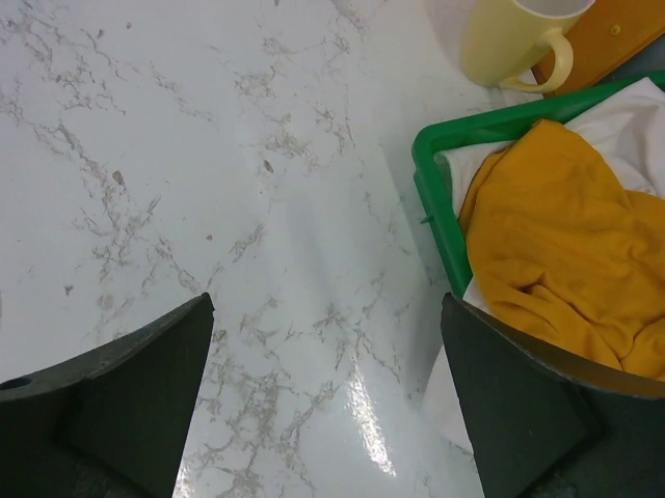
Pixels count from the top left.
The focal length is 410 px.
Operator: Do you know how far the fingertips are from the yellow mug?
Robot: 28.8 centimetres
